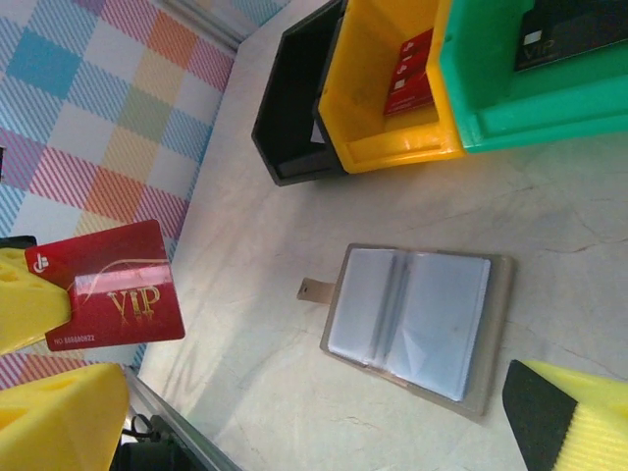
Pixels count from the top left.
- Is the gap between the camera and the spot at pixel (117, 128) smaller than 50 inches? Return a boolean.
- true
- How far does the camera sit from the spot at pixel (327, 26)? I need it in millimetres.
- approximately 413 millimetres
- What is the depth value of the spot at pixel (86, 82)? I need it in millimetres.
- approximately 702 millimetres
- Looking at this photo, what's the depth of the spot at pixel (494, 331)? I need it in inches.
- approximately 10 inches
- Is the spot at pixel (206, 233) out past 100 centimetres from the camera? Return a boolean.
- false
